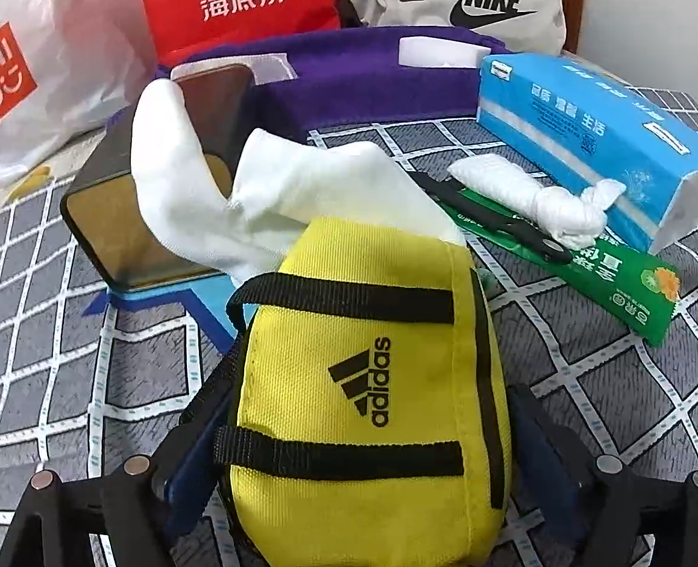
Which of the knotted white cloth near (535, 203) and pixel (367, 63) is the camera farther from?
Answer: pixel (367, 63)
Please tell me the depth of pixel (631, 311) as seen from the camera. In inches, please.
Answer: 4.7
i need the depth for the dark green tin near (113, 235)
In inches, please.
Answer: 5.3
